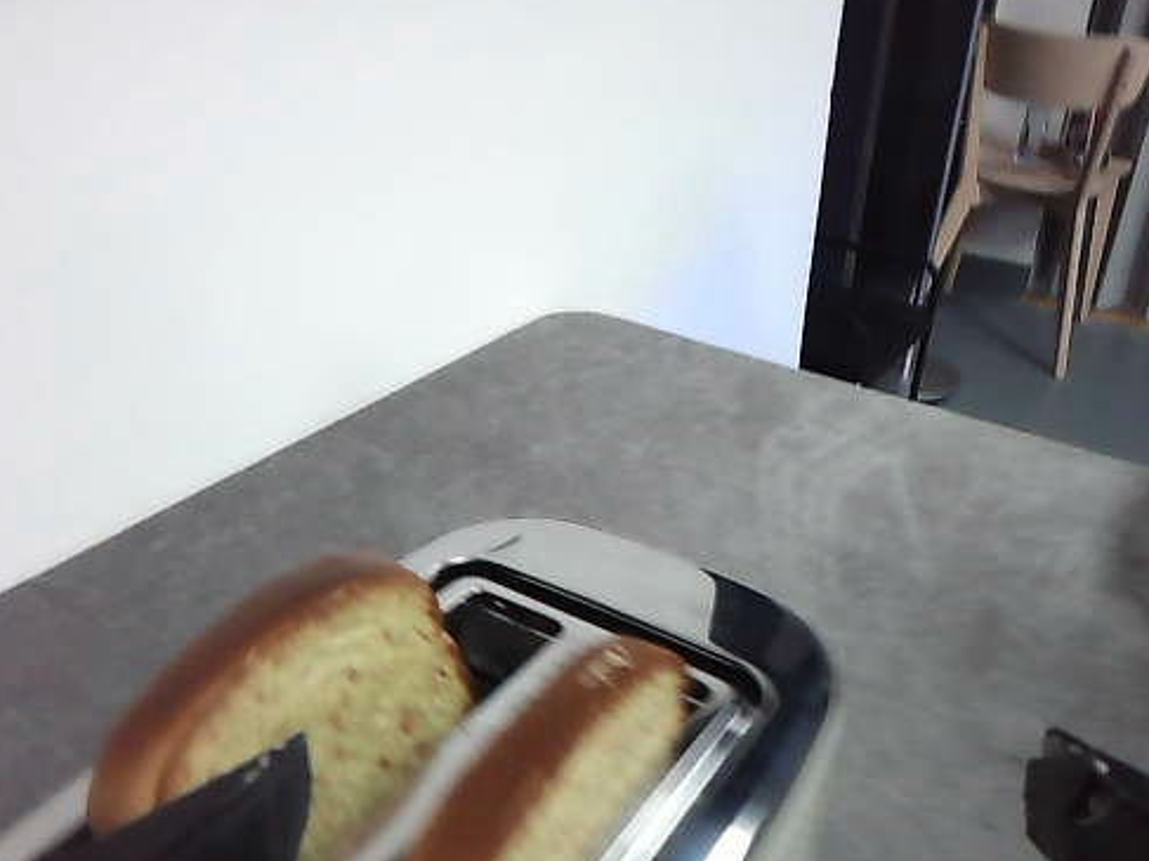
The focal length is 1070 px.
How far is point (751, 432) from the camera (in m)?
0.85
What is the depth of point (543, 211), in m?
0.97
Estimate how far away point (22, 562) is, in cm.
63.4
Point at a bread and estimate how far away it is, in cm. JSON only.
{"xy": [340, 656], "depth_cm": 27.8}
